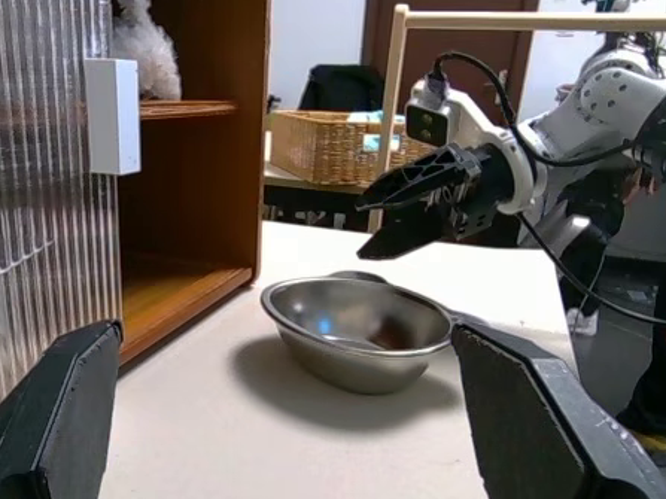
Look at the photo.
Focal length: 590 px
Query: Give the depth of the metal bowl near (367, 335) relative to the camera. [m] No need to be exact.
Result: About 0.45 m.
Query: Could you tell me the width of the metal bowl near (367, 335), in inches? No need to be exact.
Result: Somewhere near 5 in.
